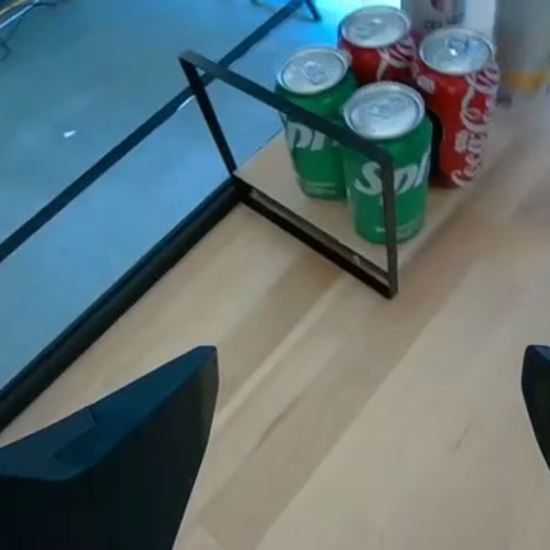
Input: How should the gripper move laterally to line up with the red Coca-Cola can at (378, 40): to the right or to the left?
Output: right
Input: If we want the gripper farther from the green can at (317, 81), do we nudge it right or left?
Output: right
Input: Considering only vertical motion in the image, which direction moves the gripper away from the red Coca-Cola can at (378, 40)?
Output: down
